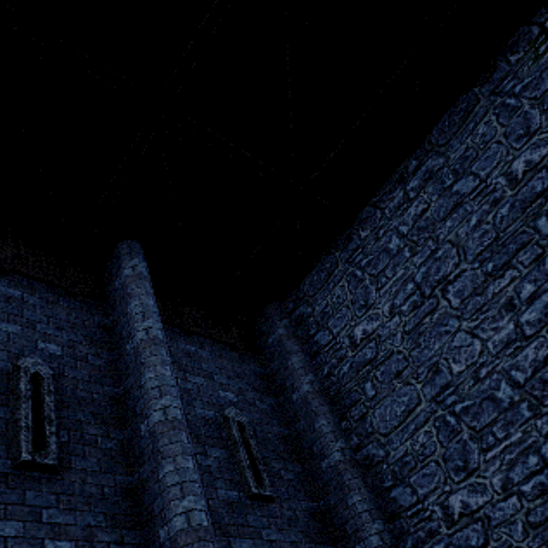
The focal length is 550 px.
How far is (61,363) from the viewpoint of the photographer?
7.41m

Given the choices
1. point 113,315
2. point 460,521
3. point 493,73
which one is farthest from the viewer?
point 493,73

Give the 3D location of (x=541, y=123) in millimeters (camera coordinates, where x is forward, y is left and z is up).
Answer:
(8742, -3845, 2070)

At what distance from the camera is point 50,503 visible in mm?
5629

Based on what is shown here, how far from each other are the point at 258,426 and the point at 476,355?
3.68m

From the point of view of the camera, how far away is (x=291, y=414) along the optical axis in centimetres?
987

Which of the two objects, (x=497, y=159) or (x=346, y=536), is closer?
(x=346, y=536)

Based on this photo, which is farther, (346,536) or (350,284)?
(350,284)

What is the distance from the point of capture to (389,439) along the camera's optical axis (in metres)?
8.52

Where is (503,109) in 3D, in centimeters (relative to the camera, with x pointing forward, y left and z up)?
(937, -353, 243)

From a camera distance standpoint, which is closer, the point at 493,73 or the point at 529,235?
the point at 529,235

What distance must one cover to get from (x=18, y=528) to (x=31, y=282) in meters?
4.15

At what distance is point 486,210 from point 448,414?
10.4 feet

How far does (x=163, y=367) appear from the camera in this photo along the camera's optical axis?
7410 mm

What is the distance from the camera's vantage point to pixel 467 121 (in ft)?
32.2

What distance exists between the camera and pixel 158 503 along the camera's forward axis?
6.03 m

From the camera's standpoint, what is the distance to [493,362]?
779cm

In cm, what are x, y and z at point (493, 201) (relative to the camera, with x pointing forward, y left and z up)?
(883, -327, 100)

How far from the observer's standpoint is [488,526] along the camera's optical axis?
6913 millimetres

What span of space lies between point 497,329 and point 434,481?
2.33 meters

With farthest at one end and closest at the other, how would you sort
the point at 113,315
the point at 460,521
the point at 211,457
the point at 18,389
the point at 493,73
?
1. the point at 493,73
2. the point at 113,315
3. the point at 211,457
4. the point at 460,521
5. the point at 18,389

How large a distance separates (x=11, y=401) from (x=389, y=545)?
5.56 meters

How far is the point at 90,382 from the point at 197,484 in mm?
2371
